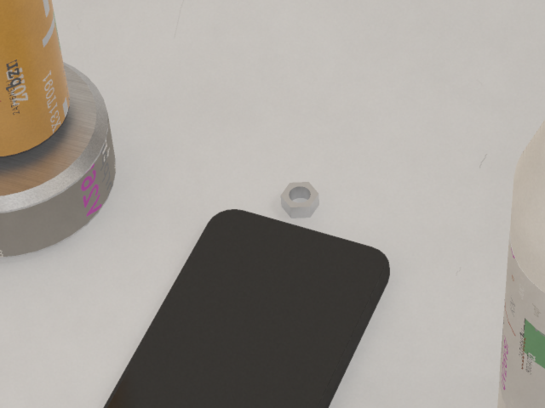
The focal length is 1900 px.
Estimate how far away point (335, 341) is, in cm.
68.7
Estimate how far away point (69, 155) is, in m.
0.717
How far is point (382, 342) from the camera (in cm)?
69.6
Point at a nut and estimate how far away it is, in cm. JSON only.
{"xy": [296, 193], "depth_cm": 74.1}
